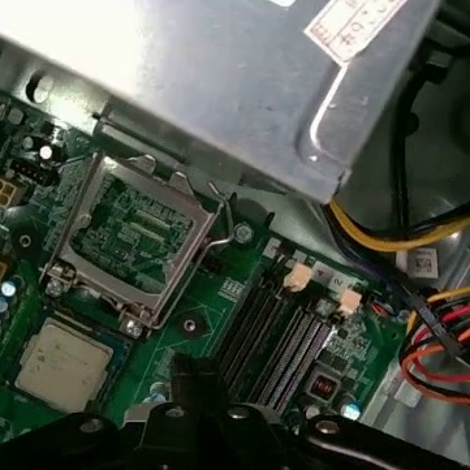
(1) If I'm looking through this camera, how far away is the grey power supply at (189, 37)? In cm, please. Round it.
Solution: 6 centimeters
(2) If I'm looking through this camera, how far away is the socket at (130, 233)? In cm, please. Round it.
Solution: 21 centimeters
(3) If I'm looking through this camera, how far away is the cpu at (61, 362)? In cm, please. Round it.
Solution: 21 centimeters
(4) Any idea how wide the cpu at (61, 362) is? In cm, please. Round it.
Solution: 3 centimeters
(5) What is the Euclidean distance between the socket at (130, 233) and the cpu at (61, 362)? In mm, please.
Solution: 59 millimeters
